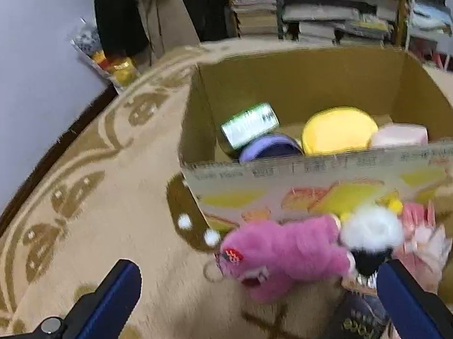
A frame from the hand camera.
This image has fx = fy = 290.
<question>So how far away from us is the cardboard box at (301, 83) in this picture? Reply in plain English.</question>
<answer>Its depth is about 323 mm.</answer>
<question>Now determine: the pink plush at (267, 256) or the yellow plush at (335, 130), which is farther from the camera? Reply in plain English.</question>
<answer>The yellow plush is deeper.</answer>
<question>Give me a length estimate for the pink plush at (267, 256). Reply in plain English.</question>
<answer>Around 111 mm, longest side.</answer>
